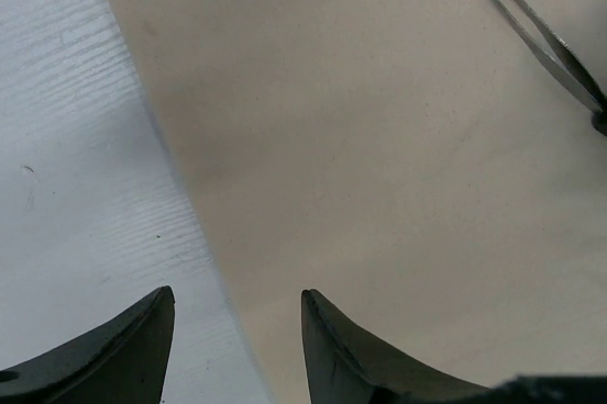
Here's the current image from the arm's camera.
Estimate how much forward motion is left before the fingertips come level with the tweezers at (x=564, y=66). Measure in centimeters. Number only. 13.3
Looking at the image, how far left or right of the fingertips is the tweezers at (x=564, y=66), in centimeters? Number only. Positive means right. 16.4
